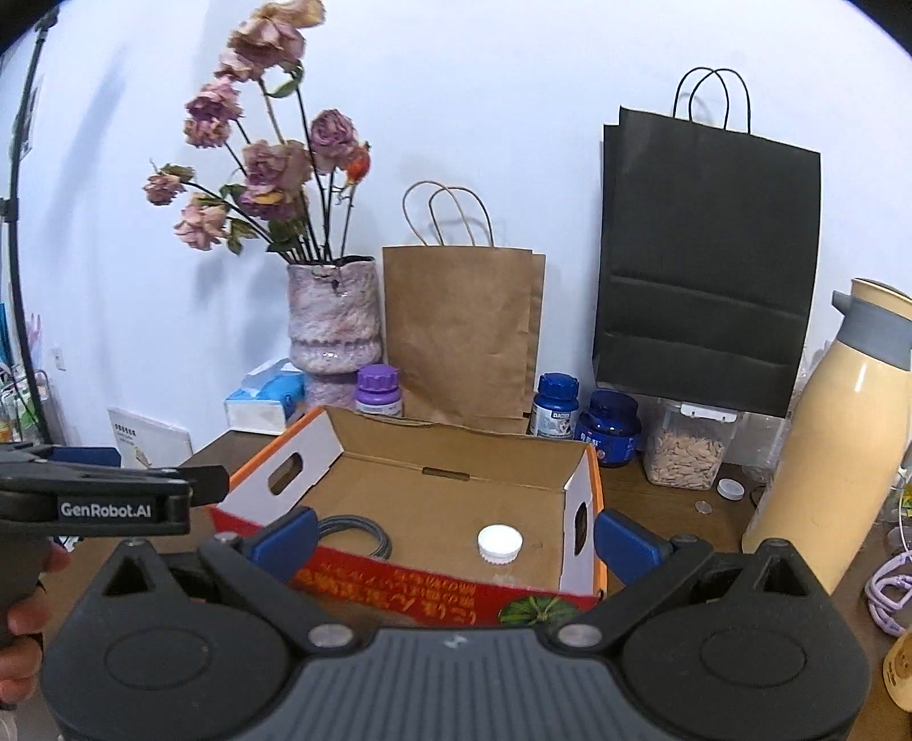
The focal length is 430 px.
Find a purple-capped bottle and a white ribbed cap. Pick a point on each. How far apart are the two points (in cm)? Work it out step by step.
Purple-capped bottle: pixel (378, 394), depth ≈ 53.8 cm
White ribbed cap: pixel (499, 541), depth ≈ 38.1 cm
Difference across the image ≈ 20.0 cm
Depth difference = 53.8 - 38.1 = 15.7 cm
Total distance = sqrt(difference across the image^2 + depth difference^2) = sqrt(20.0^2 + 15.7^2) = 25.4 cm
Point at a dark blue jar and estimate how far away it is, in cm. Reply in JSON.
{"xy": [609, 423], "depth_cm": 52.9}
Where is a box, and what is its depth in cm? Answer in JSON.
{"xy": [432, 484], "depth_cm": 48.8}
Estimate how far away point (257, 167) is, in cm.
35.9
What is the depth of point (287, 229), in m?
0.487
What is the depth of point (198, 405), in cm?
82.7
